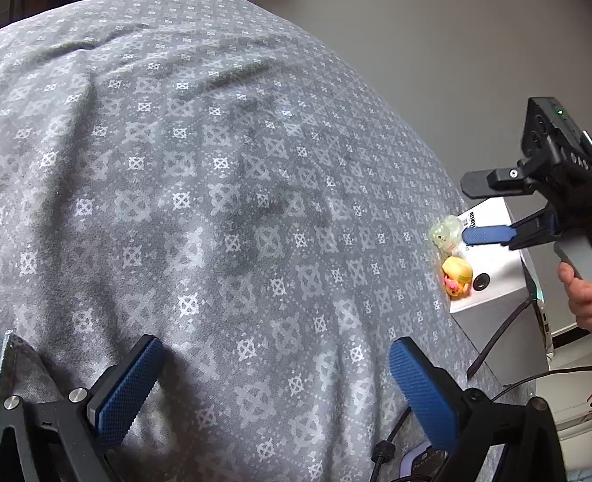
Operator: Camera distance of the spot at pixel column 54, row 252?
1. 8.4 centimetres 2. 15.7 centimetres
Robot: 1
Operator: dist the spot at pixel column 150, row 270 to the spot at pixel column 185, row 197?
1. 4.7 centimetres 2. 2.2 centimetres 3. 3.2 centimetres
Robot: 1
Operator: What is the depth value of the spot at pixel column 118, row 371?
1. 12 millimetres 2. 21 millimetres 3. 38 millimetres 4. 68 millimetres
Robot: 4
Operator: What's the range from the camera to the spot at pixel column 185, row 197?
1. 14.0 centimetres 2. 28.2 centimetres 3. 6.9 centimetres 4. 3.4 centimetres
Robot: 1
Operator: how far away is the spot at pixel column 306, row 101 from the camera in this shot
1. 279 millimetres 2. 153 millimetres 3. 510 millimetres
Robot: 1
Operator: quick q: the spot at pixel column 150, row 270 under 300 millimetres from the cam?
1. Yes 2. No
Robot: 1
